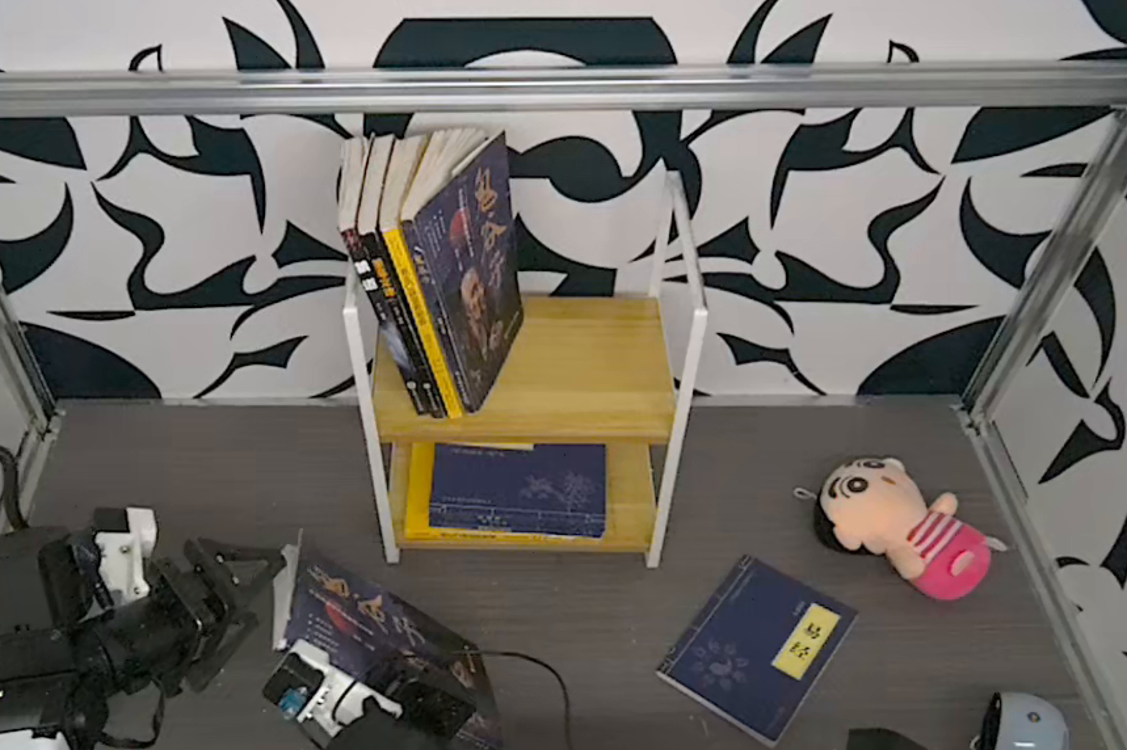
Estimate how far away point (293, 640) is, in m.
0.728
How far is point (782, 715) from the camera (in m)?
0.963
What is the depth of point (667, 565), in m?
1.083
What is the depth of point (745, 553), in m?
1.092
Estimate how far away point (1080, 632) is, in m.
1.099
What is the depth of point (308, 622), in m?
0.762
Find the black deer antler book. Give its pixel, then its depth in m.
(423, 378), 0.899 m
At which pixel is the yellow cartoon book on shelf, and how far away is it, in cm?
(420, 522), 105.7 cm
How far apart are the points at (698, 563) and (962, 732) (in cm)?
30.0
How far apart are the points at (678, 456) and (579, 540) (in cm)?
15.8
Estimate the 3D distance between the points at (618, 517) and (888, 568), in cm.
29.3
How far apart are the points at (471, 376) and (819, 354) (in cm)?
55.5
